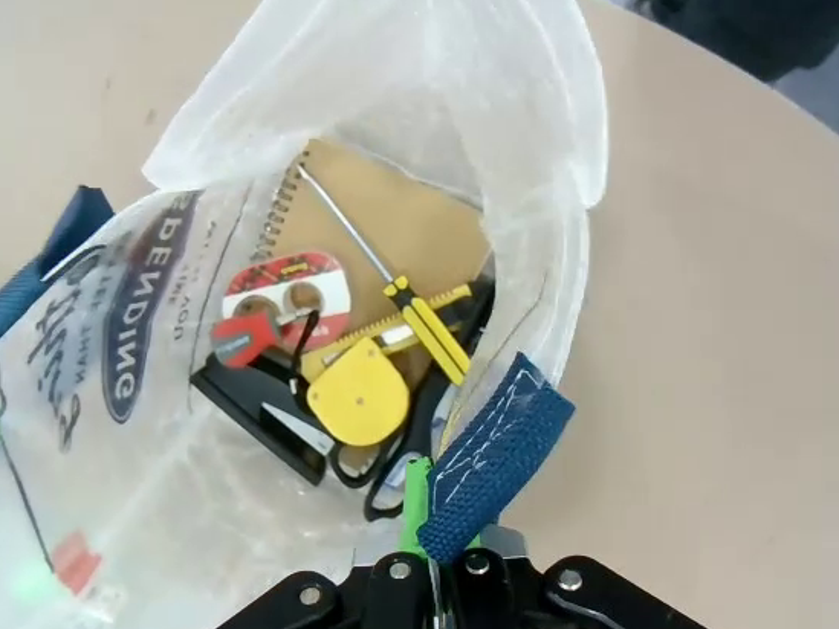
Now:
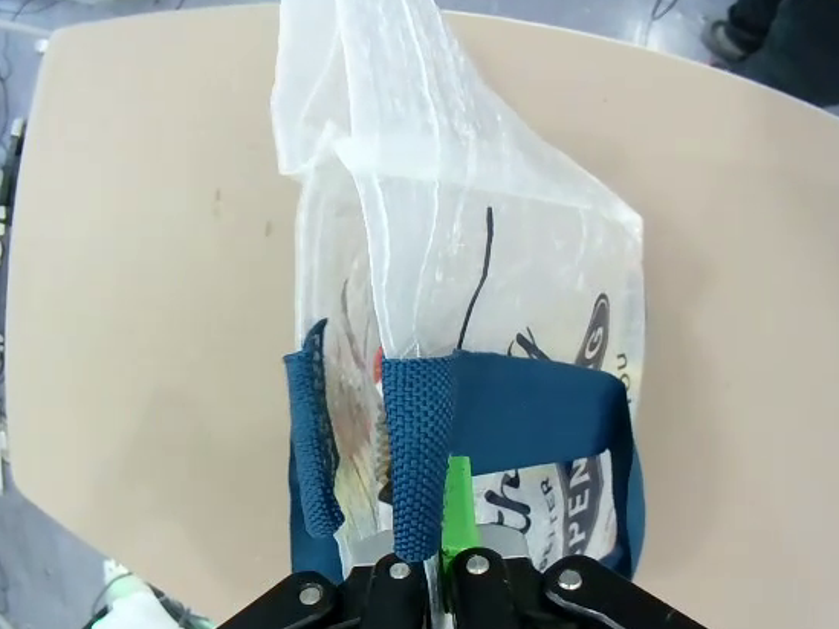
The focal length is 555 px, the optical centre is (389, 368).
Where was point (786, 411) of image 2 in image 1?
[657, 341]
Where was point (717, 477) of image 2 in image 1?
[582, 397]
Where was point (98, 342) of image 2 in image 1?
out of view
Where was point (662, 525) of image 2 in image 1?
hidden
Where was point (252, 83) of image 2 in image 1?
out of view
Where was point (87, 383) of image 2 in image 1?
out of view
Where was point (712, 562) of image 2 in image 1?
[574, 484]
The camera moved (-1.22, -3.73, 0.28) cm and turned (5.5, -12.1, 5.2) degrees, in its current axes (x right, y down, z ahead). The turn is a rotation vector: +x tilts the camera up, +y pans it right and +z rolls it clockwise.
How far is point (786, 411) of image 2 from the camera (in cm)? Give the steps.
Match in image 1: (657, 341)
Lens distortion: too large to triangulate
Depth ≈ 31.6 cm
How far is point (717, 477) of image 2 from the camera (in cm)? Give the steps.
Match in image 1: (582, 397)
Lens distortion: too large to triangulate
Depth ≈ 33.8 cm
